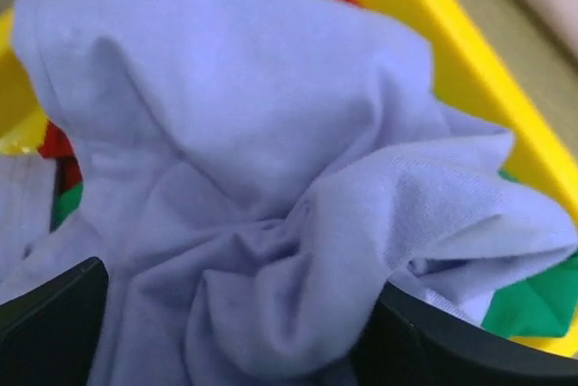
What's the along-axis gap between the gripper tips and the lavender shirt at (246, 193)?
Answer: 0.3 inches
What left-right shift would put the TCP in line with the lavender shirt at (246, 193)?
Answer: 0.3 inches right
